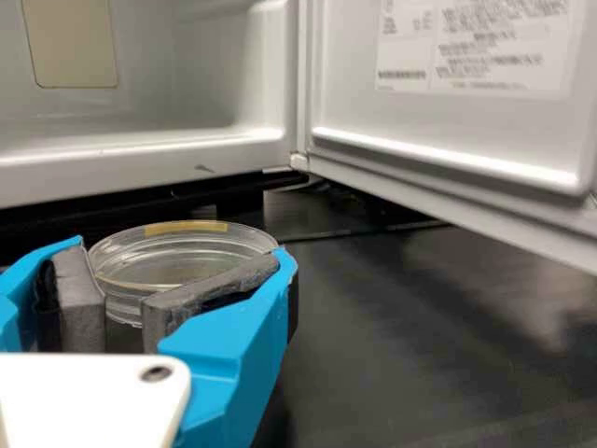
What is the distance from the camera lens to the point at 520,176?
0.243m

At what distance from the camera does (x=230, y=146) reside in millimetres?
431

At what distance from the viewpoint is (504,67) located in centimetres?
24.6

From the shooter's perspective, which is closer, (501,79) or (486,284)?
(501,79)

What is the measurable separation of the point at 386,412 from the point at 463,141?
0.591ft

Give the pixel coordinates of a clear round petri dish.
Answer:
(178, 255)

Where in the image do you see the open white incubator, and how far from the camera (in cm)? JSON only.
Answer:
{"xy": [141, 159], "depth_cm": 37.5}

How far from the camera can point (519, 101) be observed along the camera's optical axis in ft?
0.794

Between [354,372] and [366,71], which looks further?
[366,71]

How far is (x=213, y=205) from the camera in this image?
433 mm

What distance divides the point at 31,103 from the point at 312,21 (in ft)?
1.320

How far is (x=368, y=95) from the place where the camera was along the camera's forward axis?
0.351 meters

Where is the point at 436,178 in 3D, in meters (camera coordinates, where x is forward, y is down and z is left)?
(0.304, -0.030, -0.101)

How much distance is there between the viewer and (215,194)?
1.373 feet

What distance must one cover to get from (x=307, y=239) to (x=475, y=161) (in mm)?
156

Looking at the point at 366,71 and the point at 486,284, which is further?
the point at 366,71

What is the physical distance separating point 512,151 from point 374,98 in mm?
129

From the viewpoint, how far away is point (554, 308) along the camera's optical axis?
0.269 metres

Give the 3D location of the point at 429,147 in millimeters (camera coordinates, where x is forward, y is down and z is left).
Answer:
(305, -53, -97)
